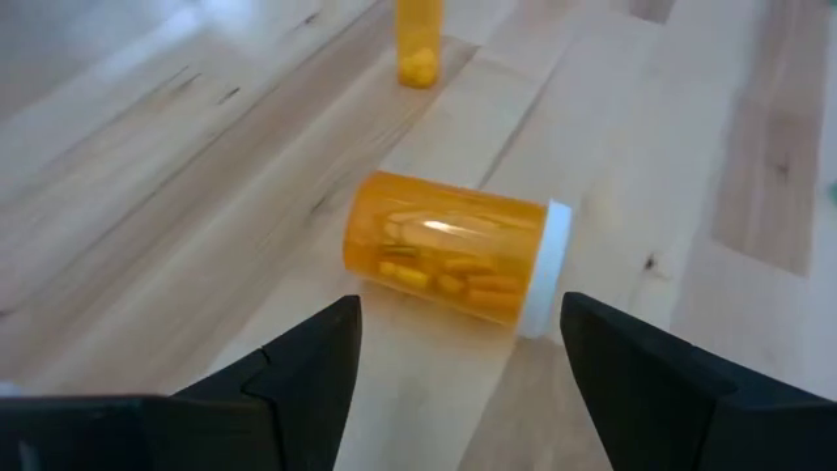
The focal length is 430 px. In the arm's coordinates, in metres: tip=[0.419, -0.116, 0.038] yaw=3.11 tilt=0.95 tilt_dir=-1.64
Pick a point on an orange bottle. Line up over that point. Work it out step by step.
Orange bottle: at (451, 255)
Going straight down, the gripper lands at: (446, 366)
Gap right in the image ≈ -0.001 m
Gap up in the image ≈ 0.023 m
Image right, in the arm's axes = (cos(yaw), sin(yaw)) = (cos(3.11), sin(3.11)) = (-1.000, 0.032)
Image up, in the arm's axes = (-sin(yaw), cos(yaw)) = (-0.032, -1.000)
Move = gap right · image right + gap up · image up = -0.001 · (-1.000, 0.032) + 0.023 · (-0.032, -1.000) = (0.000, -0.023) m
Goal = tip + move = (0.419, -0.116) + (0.000, -0.023) = (0.419, -0.139) m
Distance to move = √(0.000² + (-0.023)²) = 0.023 m
Lined up before the move (within 0.02 m)? 0.023 ≥ 0.02, so no
